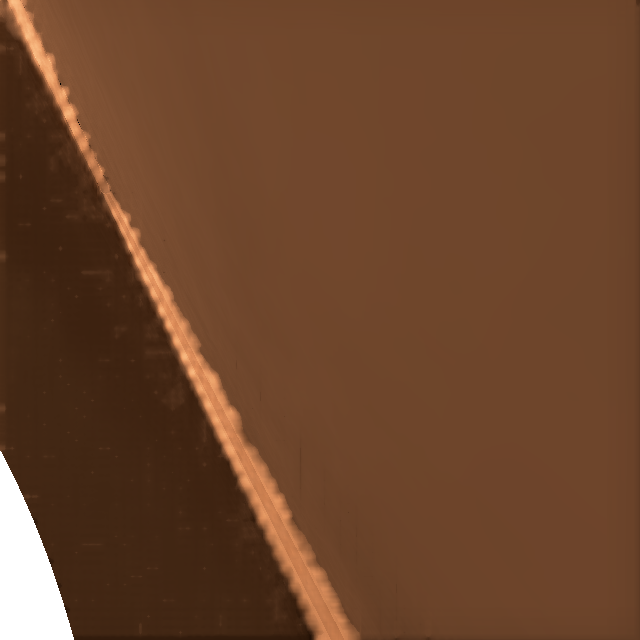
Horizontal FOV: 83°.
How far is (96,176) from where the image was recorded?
2308 mm

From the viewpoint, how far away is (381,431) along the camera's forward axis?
0.455ft

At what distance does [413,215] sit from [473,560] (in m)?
0.114

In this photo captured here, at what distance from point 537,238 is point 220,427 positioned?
997mm

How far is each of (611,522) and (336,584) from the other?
1.971 feet

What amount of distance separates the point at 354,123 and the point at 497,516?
0.104 meters

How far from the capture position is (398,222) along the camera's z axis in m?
0.080

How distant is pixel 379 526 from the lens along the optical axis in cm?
19.8

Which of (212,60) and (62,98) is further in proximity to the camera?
(62,98)

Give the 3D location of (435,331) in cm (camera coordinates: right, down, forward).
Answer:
(2.7, 0.3, 8.5)

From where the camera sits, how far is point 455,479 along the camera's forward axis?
4.16 inches

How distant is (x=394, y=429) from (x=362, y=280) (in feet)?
0.189

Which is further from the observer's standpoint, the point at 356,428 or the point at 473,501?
the point at 356,428

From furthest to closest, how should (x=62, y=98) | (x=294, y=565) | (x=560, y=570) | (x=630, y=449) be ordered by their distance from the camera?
1. (x=62, y=98)
2. (x=294, y=565)
3. (x=560, y=570)
4. (x=630, y=449)

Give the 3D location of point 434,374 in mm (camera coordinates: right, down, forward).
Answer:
(30, 14, 92)

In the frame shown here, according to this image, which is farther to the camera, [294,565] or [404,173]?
[294,565]

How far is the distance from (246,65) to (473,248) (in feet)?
0.303

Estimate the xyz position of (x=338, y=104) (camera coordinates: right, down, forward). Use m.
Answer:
(0.004, -0.048, 0.080)

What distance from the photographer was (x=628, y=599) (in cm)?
6.9

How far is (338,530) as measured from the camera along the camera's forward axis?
1.052ft

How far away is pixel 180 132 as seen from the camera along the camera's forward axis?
0.686ft

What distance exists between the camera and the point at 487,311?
0.069 m

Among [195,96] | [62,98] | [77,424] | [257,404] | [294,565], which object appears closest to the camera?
[77,424]
